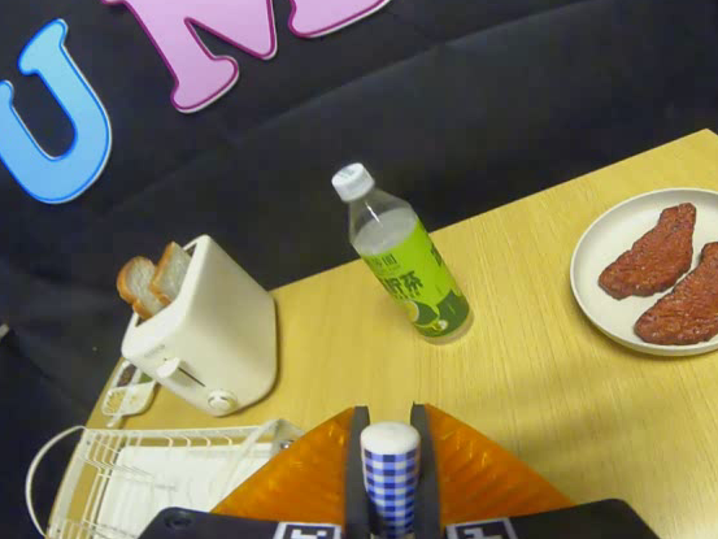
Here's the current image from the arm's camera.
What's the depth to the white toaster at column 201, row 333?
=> Close to 0.395 meters.
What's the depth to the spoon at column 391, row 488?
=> Close to 0.085 meters.
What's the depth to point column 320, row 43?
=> Close to 0.458 meters.
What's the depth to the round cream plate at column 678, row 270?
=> Close to 0.285 meters.
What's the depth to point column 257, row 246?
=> Close to 0.661 meters.
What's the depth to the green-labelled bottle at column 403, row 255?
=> Close to 0.323 meters.
